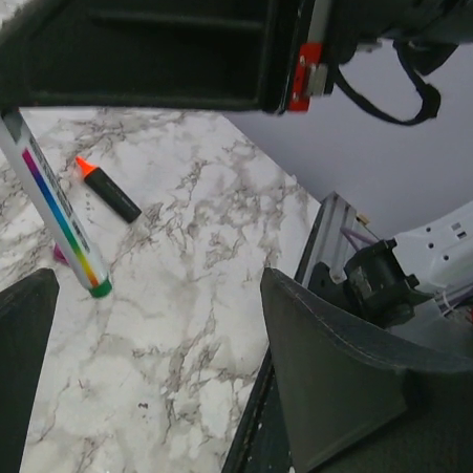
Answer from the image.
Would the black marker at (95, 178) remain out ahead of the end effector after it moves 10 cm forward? Yes.
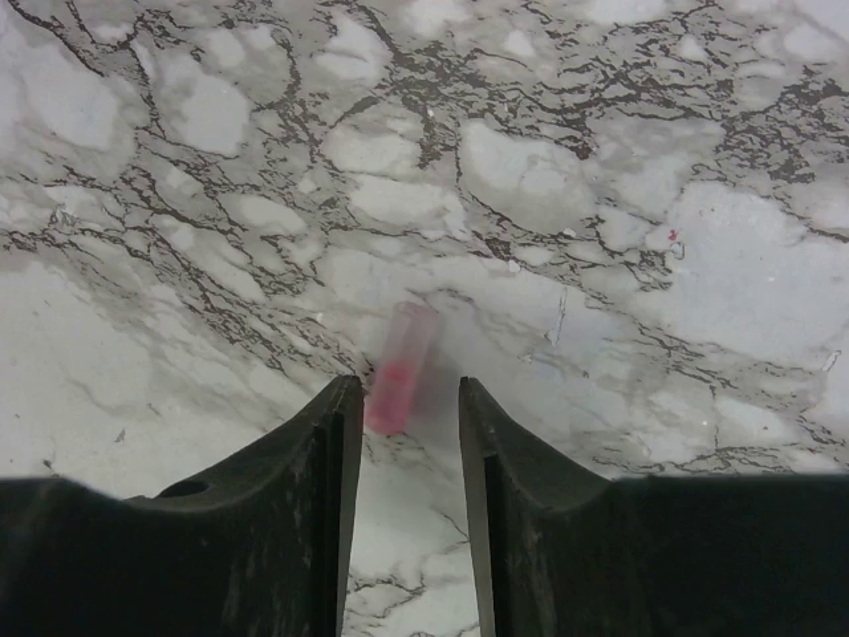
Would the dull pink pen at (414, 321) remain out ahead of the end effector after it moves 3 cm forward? No.
